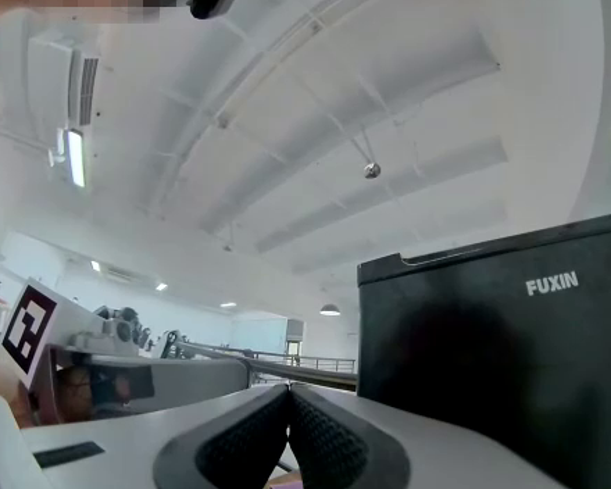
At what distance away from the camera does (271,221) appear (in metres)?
4.649

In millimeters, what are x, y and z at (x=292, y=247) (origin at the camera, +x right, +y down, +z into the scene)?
(-345, 87, 5510)

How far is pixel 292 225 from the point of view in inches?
186.79

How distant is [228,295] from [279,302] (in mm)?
1542

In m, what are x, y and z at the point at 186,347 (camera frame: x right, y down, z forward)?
(-1.377, 1.168, 2.015)

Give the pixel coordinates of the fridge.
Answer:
(528, 364)

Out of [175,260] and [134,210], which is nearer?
[134,210]

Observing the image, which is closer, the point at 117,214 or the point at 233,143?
the point at 233,143

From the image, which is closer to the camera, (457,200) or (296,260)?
(457,200)

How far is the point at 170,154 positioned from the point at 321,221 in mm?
2956

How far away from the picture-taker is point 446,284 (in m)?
0.178

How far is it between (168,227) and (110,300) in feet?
12.927

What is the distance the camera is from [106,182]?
9.856 feet

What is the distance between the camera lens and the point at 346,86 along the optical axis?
213.9 centimetres

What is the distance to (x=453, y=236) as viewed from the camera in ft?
13.930

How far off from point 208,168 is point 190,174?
364 mm

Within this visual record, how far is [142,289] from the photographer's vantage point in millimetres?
5770

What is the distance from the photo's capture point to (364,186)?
11.709ft
